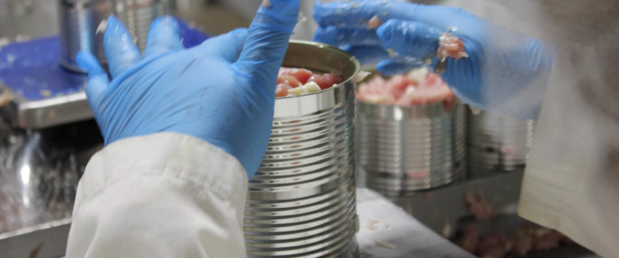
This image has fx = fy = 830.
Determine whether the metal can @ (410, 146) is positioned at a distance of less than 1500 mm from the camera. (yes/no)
yes
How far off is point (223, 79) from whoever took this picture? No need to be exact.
519 mm
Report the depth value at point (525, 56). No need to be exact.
576 mm
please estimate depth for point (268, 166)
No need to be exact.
538 mm
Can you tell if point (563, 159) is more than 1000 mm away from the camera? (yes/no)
no
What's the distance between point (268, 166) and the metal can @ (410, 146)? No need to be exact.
246 mm
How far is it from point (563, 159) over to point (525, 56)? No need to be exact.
78 mm
